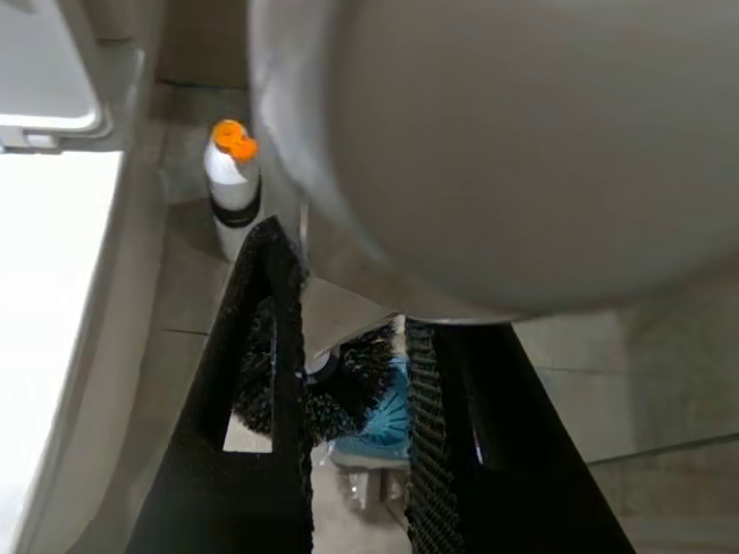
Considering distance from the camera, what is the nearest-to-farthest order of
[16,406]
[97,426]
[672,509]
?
[16,406], [97,426], [672,509]

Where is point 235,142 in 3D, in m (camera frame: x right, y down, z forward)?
(-0.136, -0.134, 0.723)

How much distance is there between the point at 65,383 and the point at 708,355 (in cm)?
79.2

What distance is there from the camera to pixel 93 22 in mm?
479

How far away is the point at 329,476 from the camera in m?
0.883

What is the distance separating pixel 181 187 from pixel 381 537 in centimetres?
52.5

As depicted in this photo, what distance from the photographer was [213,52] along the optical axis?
98.4 centimetres

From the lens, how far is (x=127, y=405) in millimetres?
880

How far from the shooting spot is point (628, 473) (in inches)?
35.96

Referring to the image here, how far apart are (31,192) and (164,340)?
424 mm

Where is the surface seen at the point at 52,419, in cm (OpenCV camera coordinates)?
(-21.8, 9.8, 48.2)

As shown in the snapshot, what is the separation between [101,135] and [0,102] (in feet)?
0.242

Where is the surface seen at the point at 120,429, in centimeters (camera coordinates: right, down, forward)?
(-30.4, 18.5, 86.4)

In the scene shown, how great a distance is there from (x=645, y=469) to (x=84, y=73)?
0.773 meters

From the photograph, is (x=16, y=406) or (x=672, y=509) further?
(x=672, y=509)

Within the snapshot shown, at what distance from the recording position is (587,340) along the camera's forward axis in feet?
3.150

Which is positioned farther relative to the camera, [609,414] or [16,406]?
[609,414]

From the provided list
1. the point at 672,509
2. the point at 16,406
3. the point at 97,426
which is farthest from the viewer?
the point at 672,509

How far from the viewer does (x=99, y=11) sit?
0.474 m

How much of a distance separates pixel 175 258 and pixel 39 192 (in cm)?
43.6

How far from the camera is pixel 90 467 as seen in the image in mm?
792

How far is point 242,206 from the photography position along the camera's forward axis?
80.1cm
